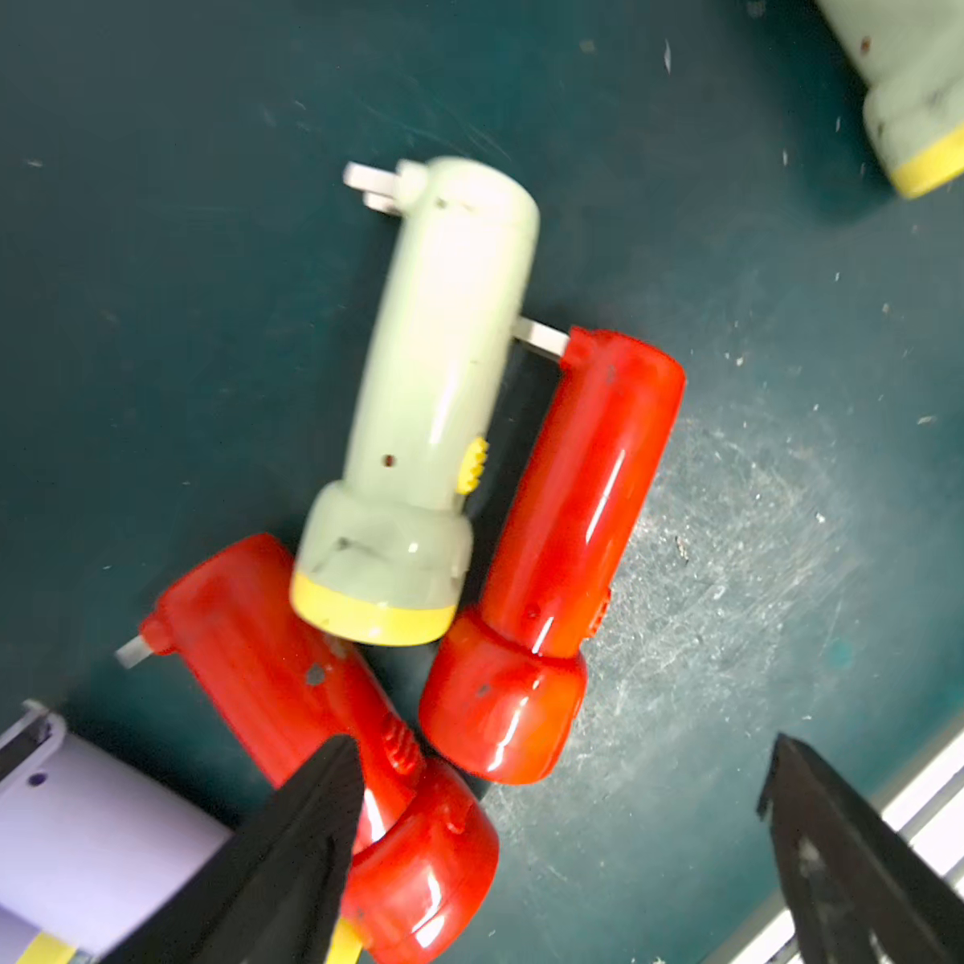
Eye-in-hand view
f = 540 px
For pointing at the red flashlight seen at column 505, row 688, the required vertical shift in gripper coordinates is down.
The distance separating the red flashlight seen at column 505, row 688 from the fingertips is 53 millimeters.
